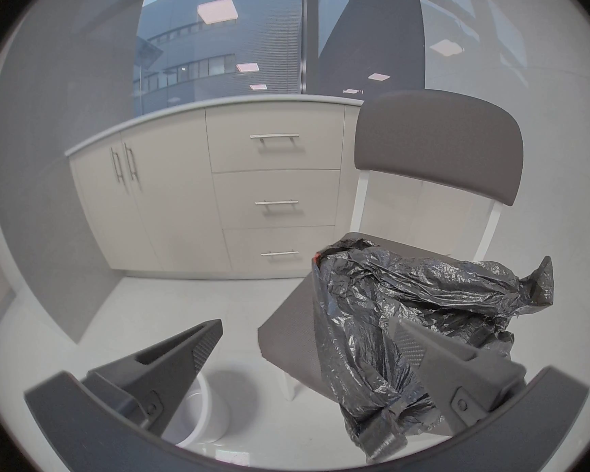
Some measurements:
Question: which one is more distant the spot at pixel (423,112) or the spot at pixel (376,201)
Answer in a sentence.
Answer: That would be the spot at pixel (376,201).

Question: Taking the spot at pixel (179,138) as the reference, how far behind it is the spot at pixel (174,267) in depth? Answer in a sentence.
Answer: The spot at pixel (174,267) is farther by 27.0 centimeters.

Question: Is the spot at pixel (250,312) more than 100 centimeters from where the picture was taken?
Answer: No.

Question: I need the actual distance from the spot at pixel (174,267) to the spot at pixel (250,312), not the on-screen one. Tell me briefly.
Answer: Estimated: 43.0 centimeters.

